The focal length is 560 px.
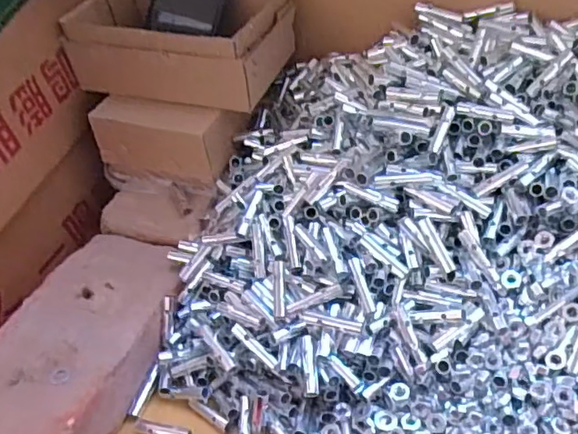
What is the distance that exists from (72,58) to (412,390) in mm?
431

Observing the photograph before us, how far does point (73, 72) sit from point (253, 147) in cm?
18.5

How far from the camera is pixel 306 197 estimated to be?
0.447m

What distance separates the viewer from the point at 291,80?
58.2 cm

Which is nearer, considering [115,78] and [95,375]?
[95,375]

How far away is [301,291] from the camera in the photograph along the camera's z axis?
431 mm

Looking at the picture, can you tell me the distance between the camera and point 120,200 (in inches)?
22.21

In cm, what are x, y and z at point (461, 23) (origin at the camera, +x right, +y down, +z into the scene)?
(15.6, -17.1, 51.2)

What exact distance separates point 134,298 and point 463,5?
393 millimetres

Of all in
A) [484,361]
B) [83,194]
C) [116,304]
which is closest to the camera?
[484,361]

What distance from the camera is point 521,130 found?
1.405 feet

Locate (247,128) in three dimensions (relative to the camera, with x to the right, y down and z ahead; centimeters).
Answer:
(-4.1, -8.8, 58.9)

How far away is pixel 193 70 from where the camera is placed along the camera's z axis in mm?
507

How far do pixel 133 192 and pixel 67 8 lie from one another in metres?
0.175

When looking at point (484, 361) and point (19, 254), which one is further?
point (19, 254)

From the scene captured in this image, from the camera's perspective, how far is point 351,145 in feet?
1.575

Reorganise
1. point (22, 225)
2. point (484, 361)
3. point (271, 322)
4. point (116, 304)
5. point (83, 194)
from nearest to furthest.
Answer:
point (484, 361) < point (271, 322) < point (116, 304) < point (22, 225) < point (83, 194)

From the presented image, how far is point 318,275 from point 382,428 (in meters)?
0.124

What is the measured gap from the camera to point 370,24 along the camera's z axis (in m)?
0.563

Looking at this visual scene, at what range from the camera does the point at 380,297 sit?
1.354 feet

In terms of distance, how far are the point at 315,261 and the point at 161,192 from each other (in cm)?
19.9

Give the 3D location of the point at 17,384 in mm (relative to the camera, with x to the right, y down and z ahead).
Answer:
(-197, 123, 411)

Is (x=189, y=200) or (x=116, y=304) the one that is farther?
(x=189, y=200)
